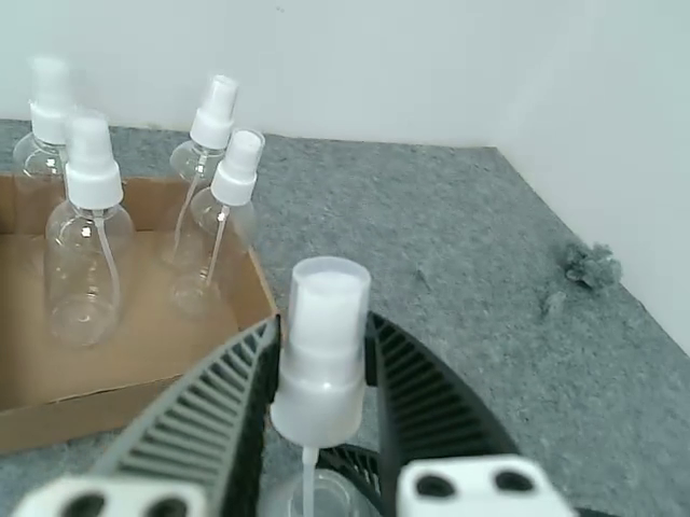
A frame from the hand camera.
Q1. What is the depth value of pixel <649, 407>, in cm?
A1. 54.3cm

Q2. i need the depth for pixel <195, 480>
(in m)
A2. 0.078m

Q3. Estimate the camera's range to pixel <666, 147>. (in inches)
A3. 24.3in

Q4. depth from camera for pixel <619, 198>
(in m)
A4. 0.676m

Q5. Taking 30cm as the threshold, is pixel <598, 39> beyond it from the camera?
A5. yes

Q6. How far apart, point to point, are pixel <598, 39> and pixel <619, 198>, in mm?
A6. 225mm

